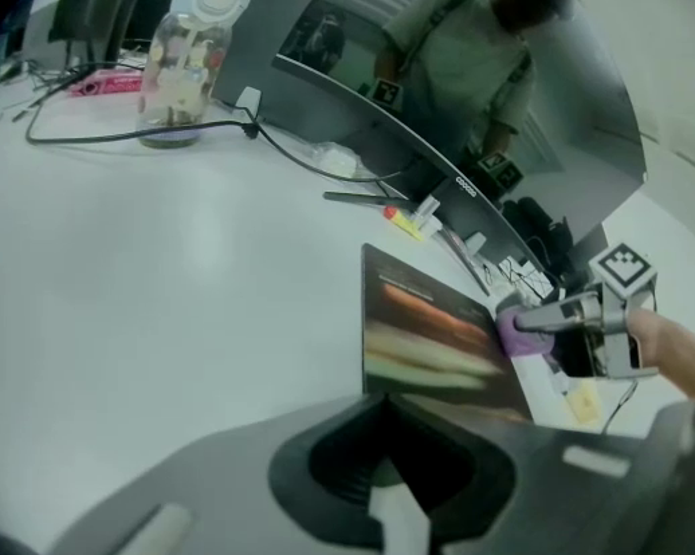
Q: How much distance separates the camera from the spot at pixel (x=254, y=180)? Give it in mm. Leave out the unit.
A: 199
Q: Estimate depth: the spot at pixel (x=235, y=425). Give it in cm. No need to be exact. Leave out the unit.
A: 7
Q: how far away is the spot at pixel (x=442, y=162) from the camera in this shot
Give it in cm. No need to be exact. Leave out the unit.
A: 25
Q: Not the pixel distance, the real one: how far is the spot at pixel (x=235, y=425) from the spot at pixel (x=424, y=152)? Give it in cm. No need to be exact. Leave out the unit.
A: 33
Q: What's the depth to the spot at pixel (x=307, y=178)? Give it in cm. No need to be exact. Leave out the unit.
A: 26
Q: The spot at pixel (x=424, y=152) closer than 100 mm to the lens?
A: no
